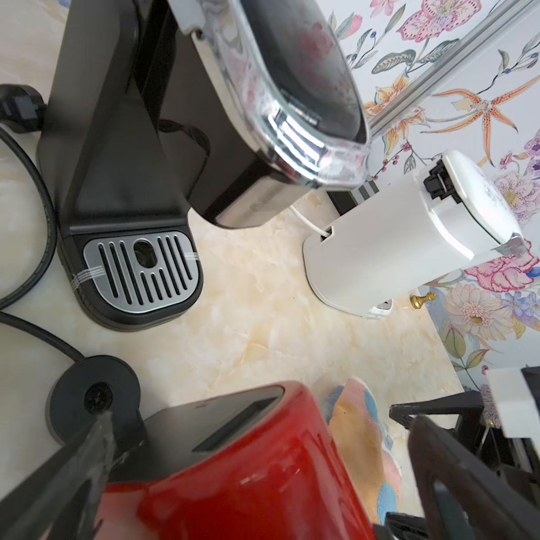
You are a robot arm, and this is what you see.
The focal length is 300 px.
the lid located at (484, 201) lateral side relative to the gripper: right
range to the lid located at (484, 201): 0.325 m
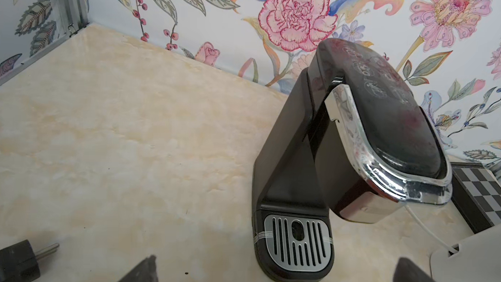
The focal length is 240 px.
the black plug lateral side relative to the gripper: left
range to the drip tray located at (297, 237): 0.343 m
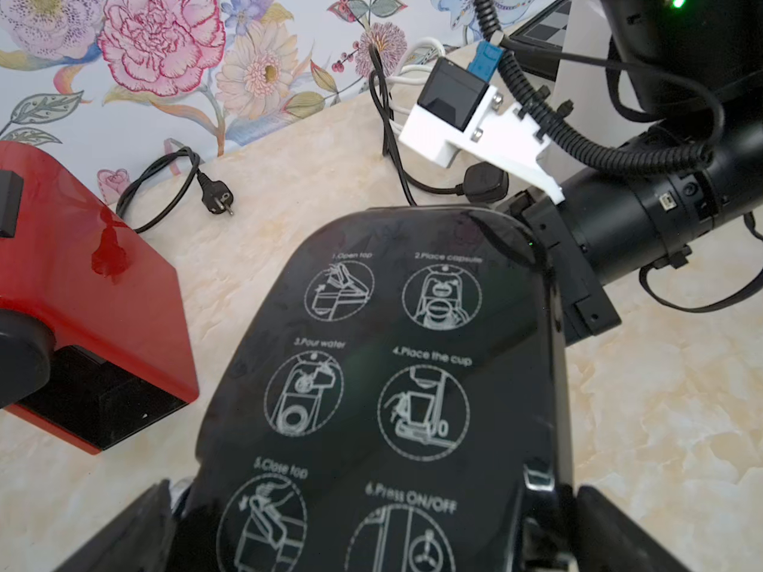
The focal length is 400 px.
the red coffee machine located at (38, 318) lateral side relative to the gripper: left
range to the red coffee machine: 0.256 m
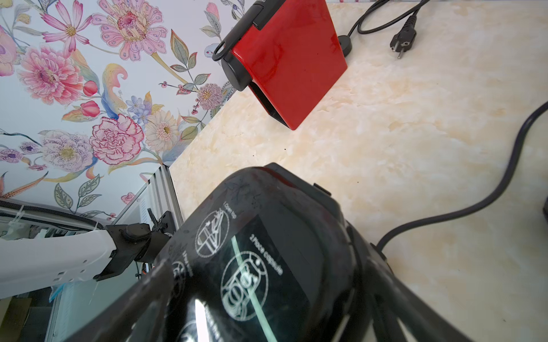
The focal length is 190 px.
the red coffee machine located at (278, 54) lateral side relative to the gripper: right
range to the red coffee machine: 0.336 m
